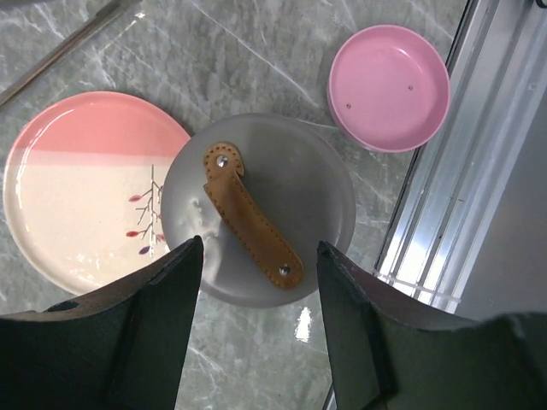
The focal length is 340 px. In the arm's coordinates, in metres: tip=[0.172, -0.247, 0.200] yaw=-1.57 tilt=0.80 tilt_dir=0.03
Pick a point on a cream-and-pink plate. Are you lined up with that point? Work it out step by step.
Cream-and-pink plate: at (88, 164)
Going straight down, the gripper lands at: (261, 239)
Gap right in the picture ≈ -0.184 m
Gap up in the picture ≈ 0.043 m
Picture right, in the arm's axes = (cos(yaw), sin(yaw)) = (cos(-1.57), sin(-1.57)) = (0.001, -1.000)
Picture up, in the arm's axes = (-sin(yaw), cos(yaw)) = (1.000, 0.001)
Move = gap right * picture right + gap up * picture up = -0.184 * (0.001, -1.000) + 0.043 * (1.000, 0.001) = (0.043, 0.184) m
New position = tip + move = (0.172, -0.247) + (0.043, 0.184) = (0.215, -0.063) m
Distance to move = sqrt(0.043^2 + 0.184^2) = 0.189 m
Lined up (within 0.02 m)? 0.189 >= 0.02, so no
